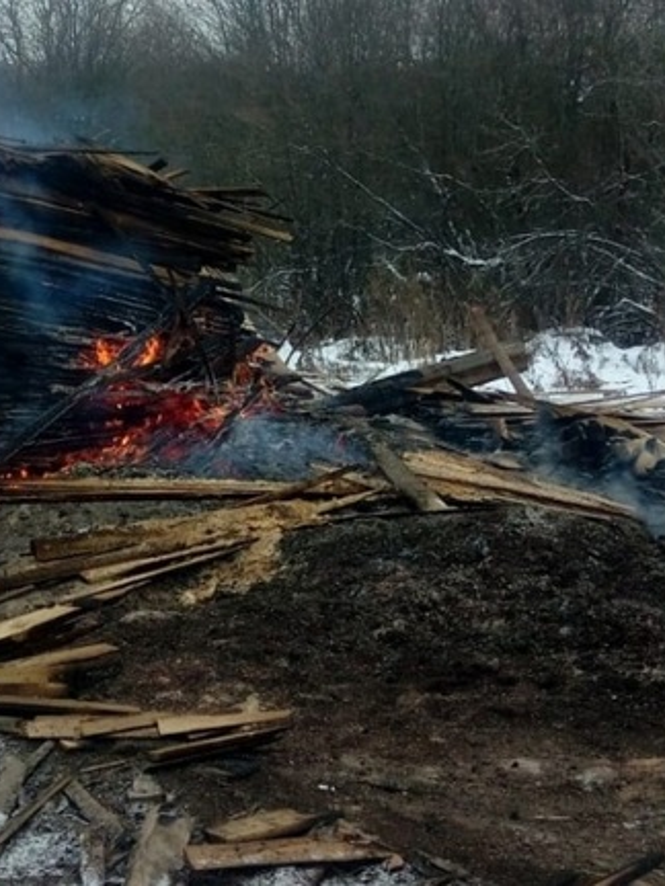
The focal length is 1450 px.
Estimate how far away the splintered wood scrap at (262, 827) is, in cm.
390.0
